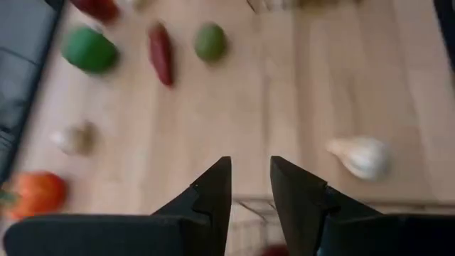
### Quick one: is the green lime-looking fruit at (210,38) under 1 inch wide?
no

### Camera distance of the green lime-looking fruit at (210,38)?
The green lime-looking fruit at (210,38) sits about 35.9 centimeters away.

